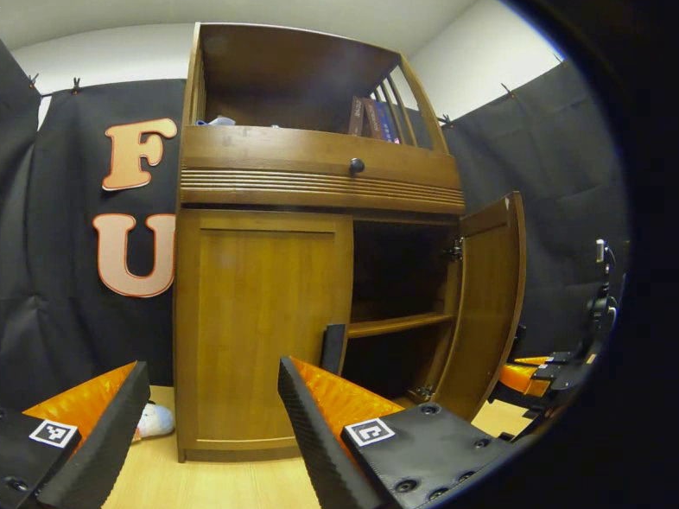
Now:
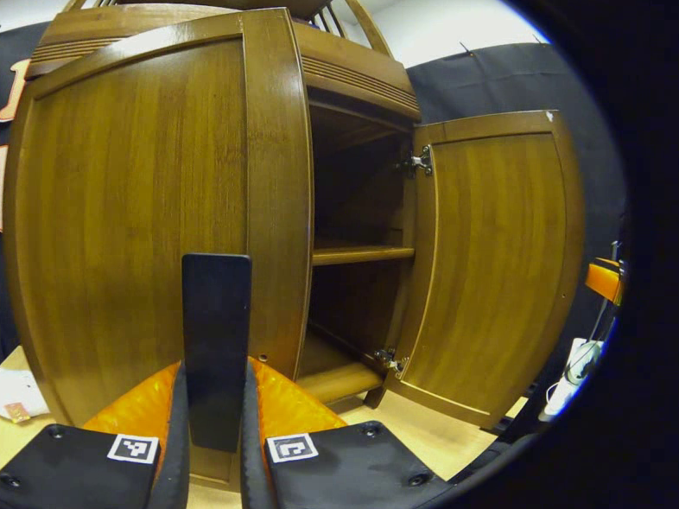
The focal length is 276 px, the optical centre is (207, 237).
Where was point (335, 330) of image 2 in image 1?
[391, 375]
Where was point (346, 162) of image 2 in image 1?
[407, 241]
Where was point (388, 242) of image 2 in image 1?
[434, 309]
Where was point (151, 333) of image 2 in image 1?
hidden
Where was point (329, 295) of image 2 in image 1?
[389, 346]
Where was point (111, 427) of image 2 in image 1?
on the gripper
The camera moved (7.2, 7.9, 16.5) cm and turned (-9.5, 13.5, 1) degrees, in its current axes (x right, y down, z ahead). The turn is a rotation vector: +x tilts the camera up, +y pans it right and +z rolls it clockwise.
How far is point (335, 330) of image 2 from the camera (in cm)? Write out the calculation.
Match in image 1: (391, 375)
Lens distortion: too large to triangulate
Depth by eye ≈ 56.0 cm
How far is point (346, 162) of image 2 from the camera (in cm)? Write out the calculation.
Match in image 1: (407, 241)
Lens distortion: too large to triangulate
Depth by eye ≈ 51.4 cm
